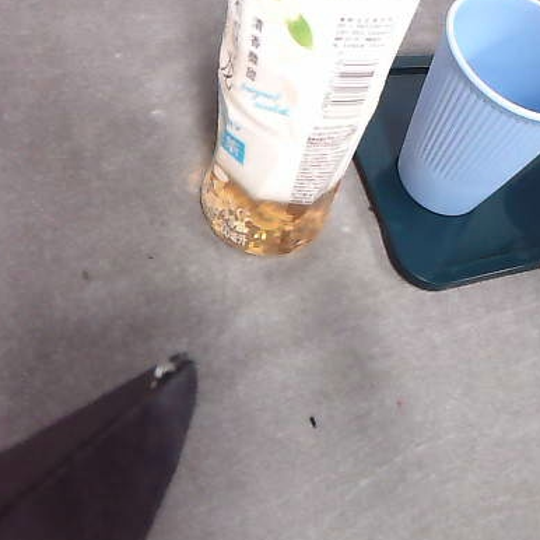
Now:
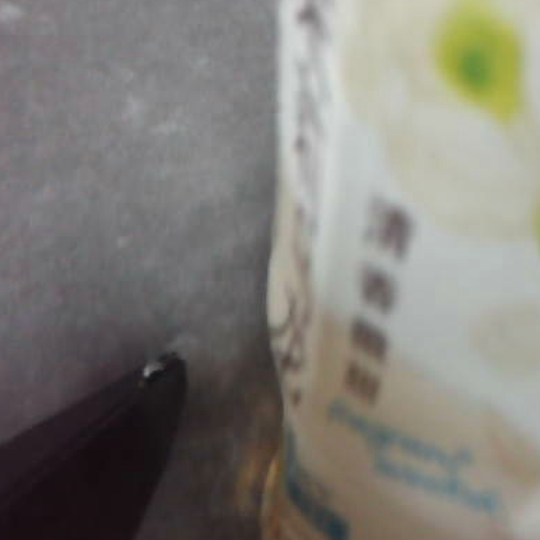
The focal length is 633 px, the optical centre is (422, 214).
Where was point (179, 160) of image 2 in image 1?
[150, 12]
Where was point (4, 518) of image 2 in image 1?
on the gripper
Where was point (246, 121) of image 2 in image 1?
out of view
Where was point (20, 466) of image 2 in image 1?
on the gripper
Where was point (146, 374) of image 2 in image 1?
on the gripper
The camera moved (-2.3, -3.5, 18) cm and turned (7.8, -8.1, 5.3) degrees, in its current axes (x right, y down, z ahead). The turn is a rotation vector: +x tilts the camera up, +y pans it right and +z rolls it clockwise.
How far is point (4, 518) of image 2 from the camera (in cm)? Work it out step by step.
Same point in image 1: it moves with the camera, so can't triangulate
Depth ≈ 7.7 cm
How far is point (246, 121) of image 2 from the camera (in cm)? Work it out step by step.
Same point in image 1: out of view, so can't triangulate
Depth ≈ 27.2 cm
